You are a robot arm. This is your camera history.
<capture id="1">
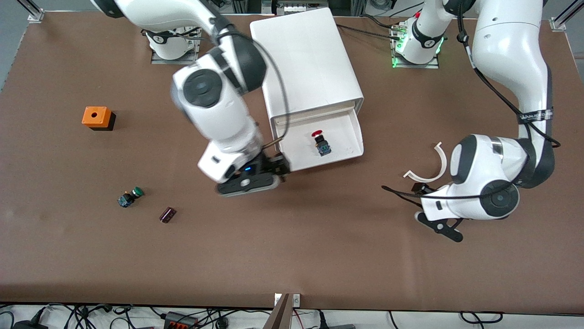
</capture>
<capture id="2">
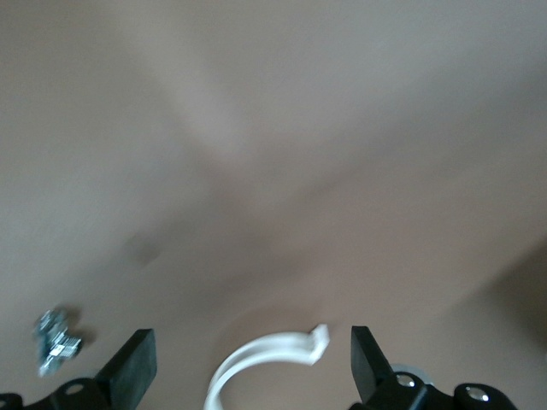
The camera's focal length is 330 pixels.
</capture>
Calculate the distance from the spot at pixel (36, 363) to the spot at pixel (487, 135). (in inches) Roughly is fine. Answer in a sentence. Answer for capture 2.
The real-world distance between the spot at pixel (36, 363) and the spot at pixel (487, 135) is approximately 19in.

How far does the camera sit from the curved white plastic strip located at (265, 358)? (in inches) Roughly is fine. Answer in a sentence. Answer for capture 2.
Measured from the camera, the curved white plastic strip located at (265, 358) is 13in away.

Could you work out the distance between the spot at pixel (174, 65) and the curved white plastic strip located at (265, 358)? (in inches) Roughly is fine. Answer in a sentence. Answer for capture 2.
Measured in 3D, the distance from the spot at pixel (174, 65) to the curved white plastic strip located at (265, 358) is 11in.

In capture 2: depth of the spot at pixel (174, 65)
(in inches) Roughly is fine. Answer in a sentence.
The camera sees the spot at pixel (174, 65) at a depth of 10in.

